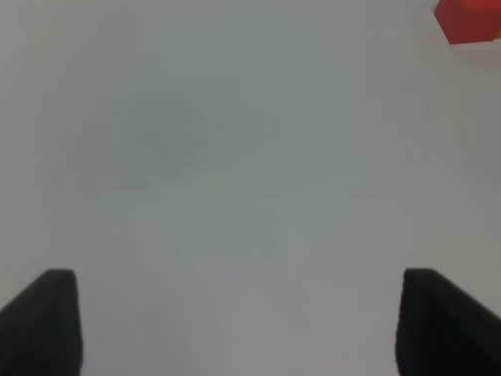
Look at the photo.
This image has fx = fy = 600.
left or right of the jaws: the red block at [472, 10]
right
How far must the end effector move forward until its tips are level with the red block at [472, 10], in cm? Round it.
37 cm
